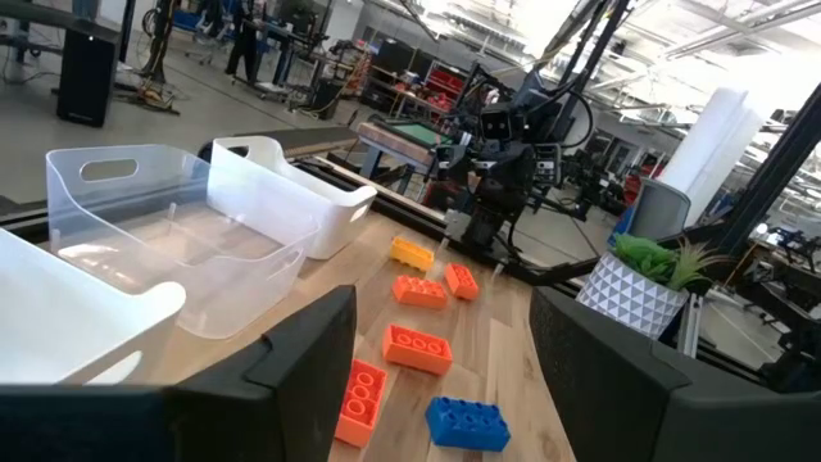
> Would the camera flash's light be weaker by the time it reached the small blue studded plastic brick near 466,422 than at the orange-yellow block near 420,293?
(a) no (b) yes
(a)
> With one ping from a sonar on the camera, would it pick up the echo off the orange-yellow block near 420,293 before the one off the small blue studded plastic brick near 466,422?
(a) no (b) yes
(a)
